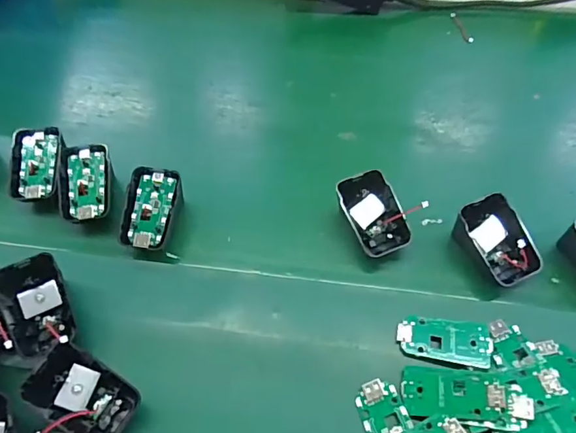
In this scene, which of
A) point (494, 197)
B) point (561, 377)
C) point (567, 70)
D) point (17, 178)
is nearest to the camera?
point (561, 377)

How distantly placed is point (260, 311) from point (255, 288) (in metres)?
0.021

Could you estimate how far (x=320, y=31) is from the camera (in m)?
0.619

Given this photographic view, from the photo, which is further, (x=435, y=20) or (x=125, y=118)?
(x=435, y=20)

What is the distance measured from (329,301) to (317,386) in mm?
65

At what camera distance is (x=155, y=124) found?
0.479 m

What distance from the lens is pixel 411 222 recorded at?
406 mm

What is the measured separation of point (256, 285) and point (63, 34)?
0.549 metres

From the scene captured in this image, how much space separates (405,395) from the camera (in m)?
0.316

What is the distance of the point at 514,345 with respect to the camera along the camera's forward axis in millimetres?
329

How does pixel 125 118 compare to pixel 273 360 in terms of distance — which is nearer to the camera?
pixel 273 360

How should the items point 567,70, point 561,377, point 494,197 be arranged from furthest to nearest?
point 567,70
point 494,197
point 561,377

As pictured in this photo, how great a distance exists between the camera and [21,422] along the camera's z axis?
29.2 centimetres

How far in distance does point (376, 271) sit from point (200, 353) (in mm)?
156

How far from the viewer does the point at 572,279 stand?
36.8 centimetres

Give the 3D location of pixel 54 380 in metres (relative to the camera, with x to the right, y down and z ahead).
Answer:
(-0.152, 0.107, 0.303)

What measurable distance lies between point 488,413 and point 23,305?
13.06 inches

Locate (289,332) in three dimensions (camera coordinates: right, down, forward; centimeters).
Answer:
(0.1, 8.7, 34.9)

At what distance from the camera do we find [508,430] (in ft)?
0.948

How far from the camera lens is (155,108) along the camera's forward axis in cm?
49.6

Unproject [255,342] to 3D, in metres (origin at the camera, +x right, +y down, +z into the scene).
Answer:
(-0.025, 0.094, 0.347)

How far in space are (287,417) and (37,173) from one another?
30.6 cm

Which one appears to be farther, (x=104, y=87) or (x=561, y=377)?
(x=104, y=87)
